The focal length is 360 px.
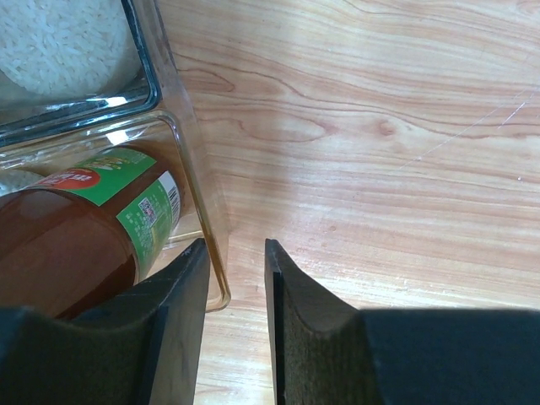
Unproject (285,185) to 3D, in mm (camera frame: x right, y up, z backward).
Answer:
(8, 9, -197)

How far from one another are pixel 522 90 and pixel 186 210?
18.2 cm

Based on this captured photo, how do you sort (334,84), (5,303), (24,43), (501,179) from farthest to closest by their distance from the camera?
(501,179) > (334,84) > (24,43) > (5,303)

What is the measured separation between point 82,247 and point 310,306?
0.068m

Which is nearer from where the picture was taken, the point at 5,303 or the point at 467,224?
the point at 5,303

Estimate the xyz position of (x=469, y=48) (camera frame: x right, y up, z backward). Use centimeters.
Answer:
(9.7, 7.5, -18.1)

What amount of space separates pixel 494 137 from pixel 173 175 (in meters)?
0.167

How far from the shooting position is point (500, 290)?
0.225 metres

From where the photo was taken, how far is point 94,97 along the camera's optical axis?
0.552ft

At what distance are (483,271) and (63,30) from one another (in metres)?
0.253

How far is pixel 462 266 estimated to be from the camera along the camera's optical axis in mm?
218

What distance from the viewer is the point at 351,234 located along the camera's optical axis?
208mm

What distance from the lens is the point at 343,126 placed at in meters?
0.189

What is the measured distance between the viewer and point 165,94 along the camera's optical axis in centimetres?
16.8

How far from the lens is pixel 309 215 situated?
203 mm

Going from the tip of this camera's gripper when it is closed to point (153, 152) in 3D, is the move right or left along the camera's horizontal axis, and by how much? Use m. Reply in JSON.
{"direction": "left", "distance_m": 0.044}

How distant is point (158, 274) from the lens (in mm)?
101

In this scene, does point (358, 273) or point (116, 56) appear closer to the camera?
point (116, 56)

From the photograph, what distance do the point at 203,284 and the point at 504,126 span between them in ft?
0.572

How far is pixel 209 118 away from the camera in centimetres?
18.4

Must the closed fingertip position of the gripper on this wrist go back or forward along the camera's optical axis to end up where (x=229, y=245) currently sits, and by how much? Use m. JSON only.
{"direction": "forward", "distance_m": 0.057}

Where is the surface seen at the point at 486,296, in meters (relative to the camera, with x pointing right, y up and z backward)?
(0.131, -0.057, -0.226)

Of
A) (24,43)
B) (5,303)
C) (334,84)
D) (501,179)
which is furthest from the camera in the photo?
(501,179)

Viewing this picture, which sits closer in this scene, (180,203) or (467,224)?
(180,203)

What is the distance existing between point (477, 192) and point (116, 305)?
0.644 ft

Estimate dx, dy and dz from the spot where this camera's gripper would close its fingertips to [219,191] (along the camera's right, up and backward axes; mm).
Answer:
(-14, 24, -46)

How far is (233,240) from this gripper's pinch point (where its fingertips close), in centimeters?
5.7
